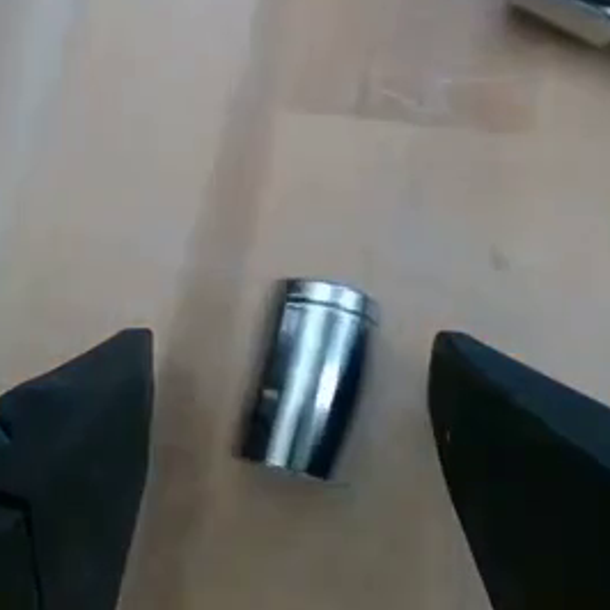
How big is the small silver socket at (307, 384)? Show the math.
True size: about 2.7 cm
Opposite edges: (285, 469), (334, 282)
Size in the image = sqrt((334 - 285)^2 + (469 - 282)^2) = 193 px
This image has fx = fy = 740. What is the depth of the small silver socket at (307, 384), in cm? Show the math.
Distance from the camera = focal length * true size / size in the image = 740 * 2.7 / 193 = 10.4 cm
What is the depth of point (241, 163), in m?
0.13
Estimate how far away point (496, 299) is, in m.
0.12
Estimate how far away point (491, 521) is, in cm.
8.6
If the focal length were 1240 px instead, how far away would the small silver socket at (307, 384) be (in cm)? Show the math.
Distance from the camera = focal length * true size / size in the image = 1240 * 2.7 / 193 = 17.3 cm
